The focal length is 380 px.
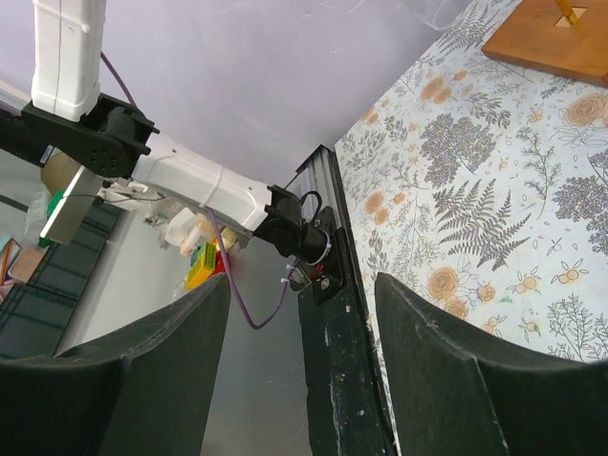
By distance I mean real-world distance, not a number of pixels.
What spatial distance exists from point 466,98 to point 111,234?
2706mm

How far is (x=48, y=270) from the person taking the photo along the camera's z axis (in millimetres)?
2218

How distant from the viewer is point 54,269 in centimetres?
224.5

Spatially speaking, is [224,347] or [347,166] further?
[224,347]

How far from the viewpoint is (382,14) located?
0.697m

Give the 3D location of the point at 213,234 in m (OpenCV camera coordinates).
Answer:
(-0.261, 0.020, 1.087)

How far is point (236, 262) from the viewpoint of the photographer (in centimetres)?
98.7

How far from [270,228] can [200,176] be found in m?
0.130

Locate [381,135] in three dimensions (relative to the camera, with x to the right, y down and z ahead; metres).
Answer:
(0.144, -0.171, 0.696)

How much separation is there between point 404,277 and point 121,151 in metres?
0.387

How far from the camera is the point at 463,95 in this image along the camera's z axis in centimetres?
56.4

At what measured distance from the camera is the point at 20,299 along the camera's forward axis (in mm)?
2036

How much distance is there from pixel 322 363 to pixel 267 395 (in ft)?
0.452

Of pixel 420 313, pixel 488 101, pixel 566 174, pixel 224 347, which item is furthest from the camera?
pixel 224 347

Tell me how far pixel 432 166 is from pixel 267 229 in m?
0.261

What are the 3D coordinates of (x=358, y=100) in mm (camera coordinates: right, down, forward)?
(118, -273, 808)

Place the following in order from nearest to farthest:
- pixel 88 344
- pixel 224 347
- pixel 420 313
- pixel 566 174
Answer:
pixel 88 344 → pixel 420 313 → pixel 566 174 → pixel 224 347

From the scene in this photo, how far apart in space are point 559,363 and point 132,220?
313.6 centimetres

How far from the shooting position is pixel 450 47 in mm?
649

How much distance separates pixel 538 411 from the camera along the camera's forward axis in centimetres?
5.0

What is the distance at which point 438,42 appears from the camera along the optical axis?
2.256 ft

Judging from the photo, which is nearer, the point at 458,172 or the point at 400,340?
the point at 400,340
